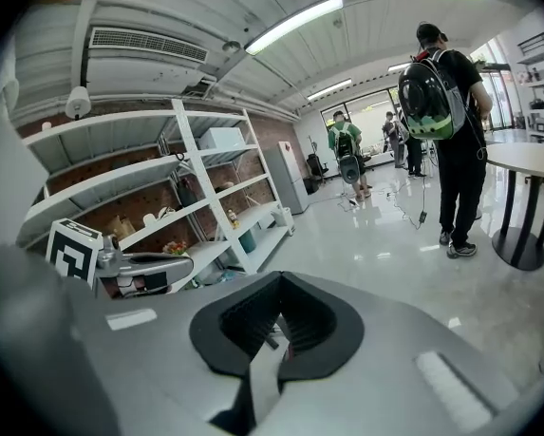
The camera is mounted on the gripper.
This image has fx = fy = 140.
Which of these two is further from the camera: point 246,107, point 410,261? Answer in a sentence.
In terms of distance to the camera, between point 246,107 and point 410,261 the larger belongs to point 246,107.
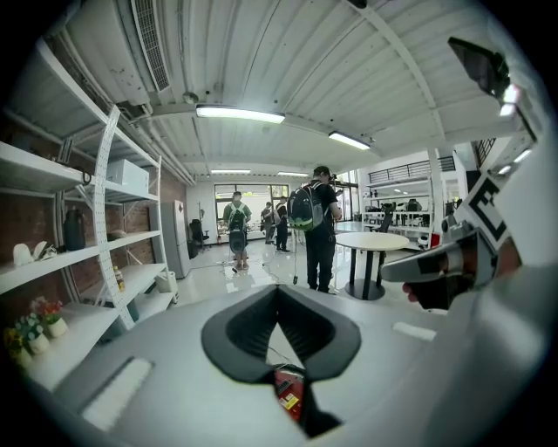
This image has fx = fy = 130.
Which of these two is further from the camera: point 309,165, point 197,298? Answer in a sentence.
In terms of distance to the camera, between point 309,165 and point 197,298 the larger belongs to point 309,165.
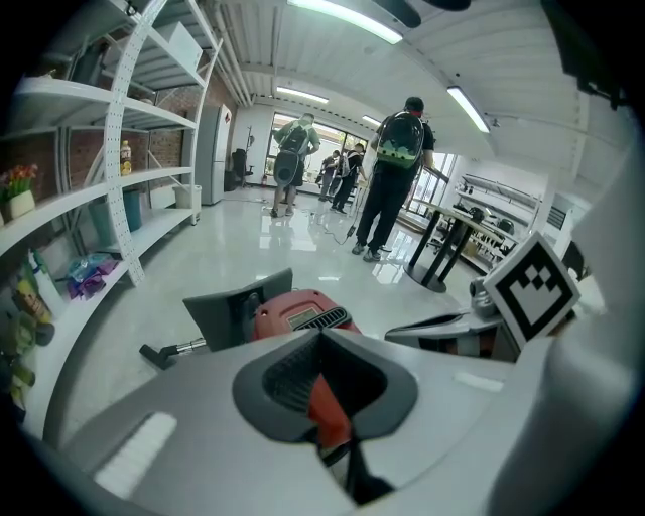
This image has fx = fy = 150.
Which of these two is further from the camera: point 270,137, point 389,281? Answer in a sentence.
In terms of distance to the camera, between point 270,137 and point 389,281 the larger belongs to point 270,137.
